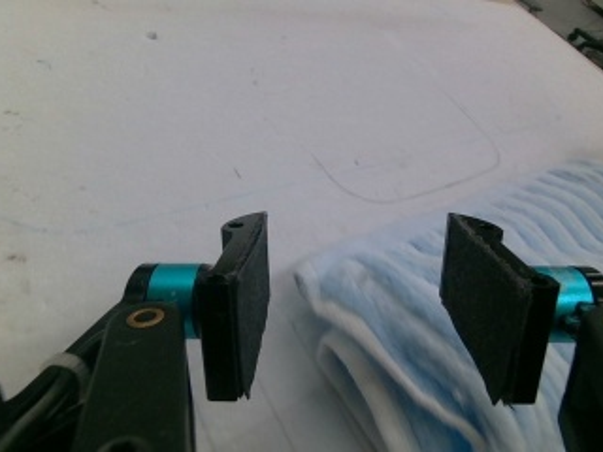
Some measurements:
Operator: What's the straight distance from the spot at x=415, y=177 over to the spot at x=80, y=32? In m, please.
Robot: roughly 0.183 m
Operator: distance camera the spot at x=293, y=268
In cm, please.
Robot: roughly 15.6 cm
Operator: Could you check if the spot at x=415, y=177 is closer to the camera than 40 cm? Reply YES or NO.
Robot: YES
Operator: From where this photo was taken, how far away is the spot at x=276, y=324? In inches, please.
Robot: roughly 5.5 in
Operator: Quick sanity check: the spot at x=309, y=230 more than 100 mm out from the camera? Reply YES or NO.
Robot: YES
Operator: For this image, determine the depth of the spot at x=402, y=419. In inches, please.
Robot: roughly 3.9 in
